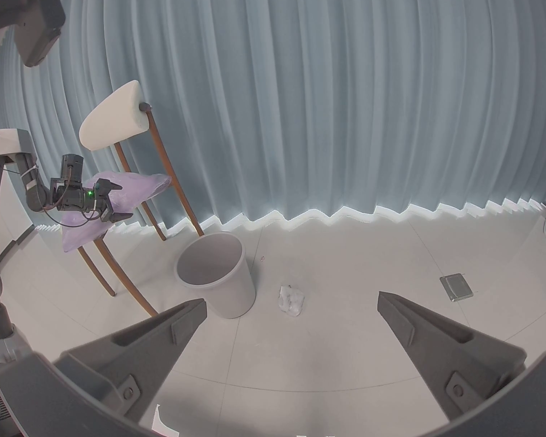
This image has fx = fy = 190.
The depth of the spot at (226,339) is 53 centimetres.
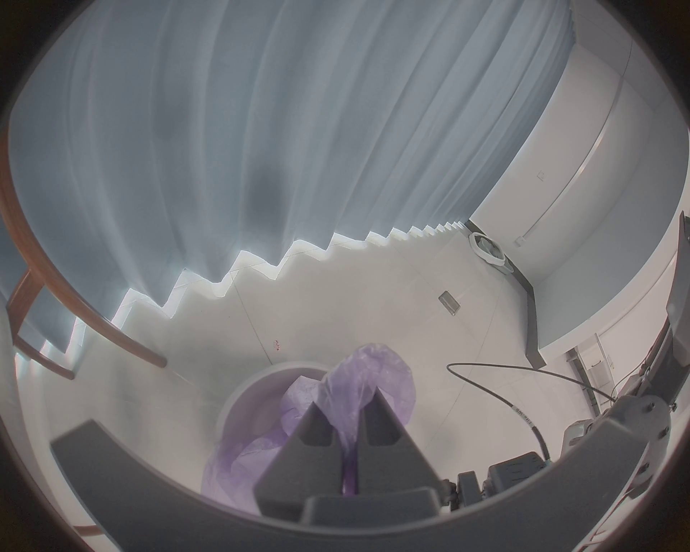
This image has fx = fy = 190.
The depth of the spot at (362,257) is 84 centimetres.
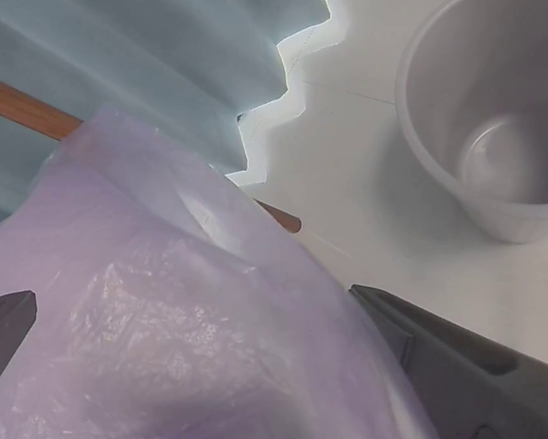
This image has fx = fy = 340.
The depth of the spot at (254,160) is 71 centimetres.
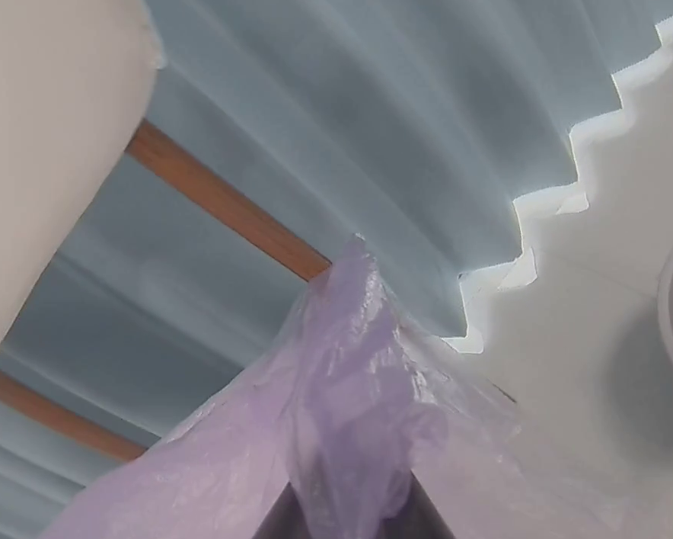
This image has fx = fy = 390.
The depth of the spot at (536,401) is 55 centimetres.
